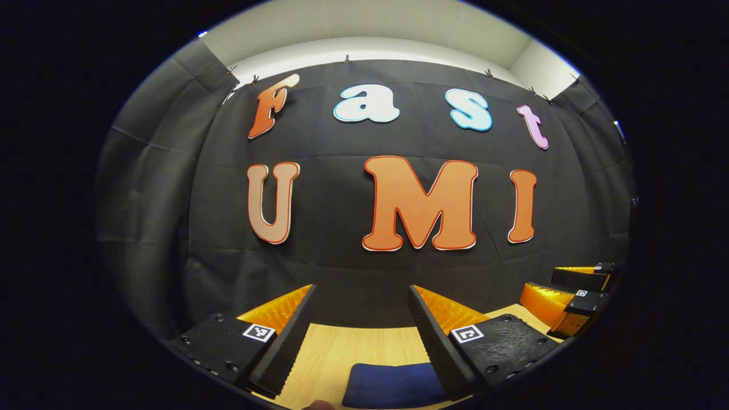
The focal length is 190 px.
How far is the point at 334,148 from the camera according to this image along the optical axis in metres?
0.556

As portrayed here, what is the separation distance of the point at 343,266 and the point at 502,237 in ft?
1.786

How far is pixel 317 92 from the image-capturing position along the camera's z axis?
0.561m

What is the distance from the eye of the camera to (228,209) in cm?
57.9

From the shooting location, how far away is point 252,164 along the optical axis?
0.583m

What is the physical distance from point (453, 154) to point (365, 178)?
0.301 meters

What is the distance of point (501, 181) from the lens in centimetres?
46.5

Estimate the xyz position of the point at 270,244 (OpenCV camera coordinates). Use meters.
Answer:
(-0.339, 0.142, 0.586)

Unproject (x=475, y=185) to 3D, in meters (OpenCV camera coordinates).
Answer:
(0.347, -0.085, 0.489)

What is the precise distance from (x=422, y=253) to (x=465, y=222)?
0.571ft

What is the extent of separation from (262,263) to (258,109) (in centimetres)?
73.4

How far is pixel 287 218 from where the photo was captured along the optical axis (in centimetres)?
56.6

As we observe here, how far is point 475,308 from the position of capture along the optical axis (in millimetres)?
504

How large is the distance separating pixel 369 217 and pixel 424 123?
16.02 inches

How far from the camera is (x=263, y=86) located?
1.920ft

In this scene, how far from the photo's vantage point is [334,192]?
0.556m

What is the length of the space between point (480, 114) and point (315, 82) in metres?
0.663

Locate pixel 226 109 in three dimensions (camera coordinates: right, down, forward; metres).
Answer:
(-0.683, -0.566, 0.575)
